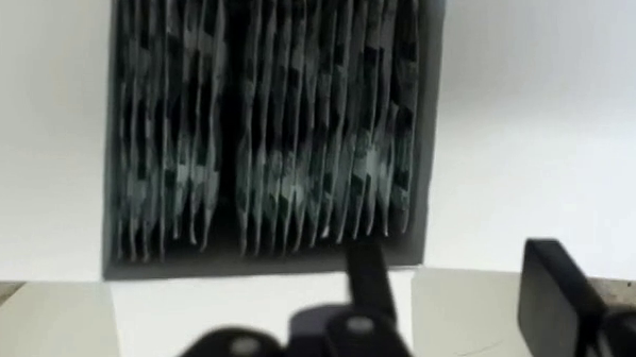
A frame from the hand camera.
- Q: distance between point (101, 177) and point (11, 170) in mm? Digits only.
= 25
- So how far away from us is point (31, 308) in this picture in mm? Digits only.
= 389
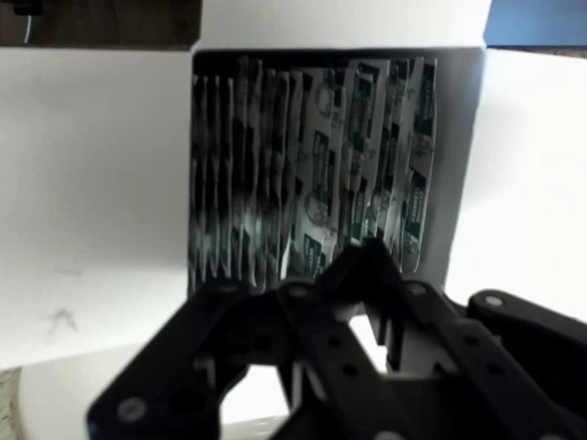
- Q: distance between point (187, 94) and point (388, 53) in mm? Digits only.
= 76
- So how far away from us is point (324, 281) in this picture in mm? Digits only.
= 138
